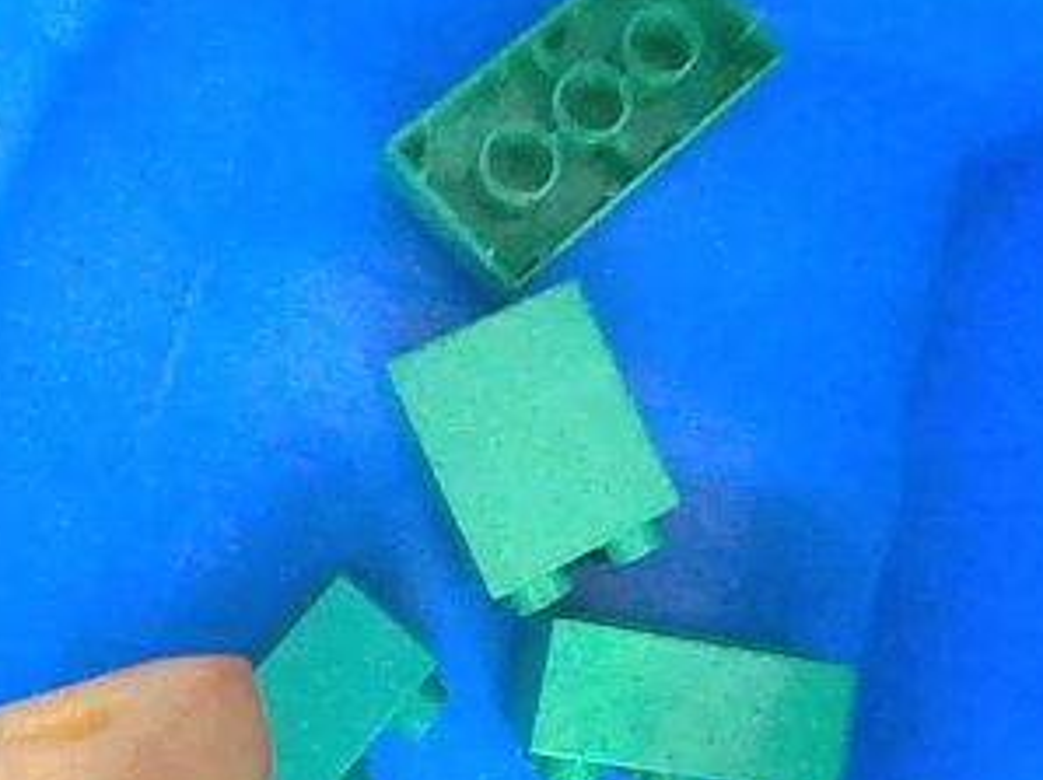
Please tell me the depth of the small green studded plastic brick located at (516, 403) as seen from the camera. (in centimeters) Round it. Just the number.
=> 21
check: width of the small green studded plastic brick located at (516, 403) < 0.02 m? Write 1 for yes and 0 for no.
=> 0
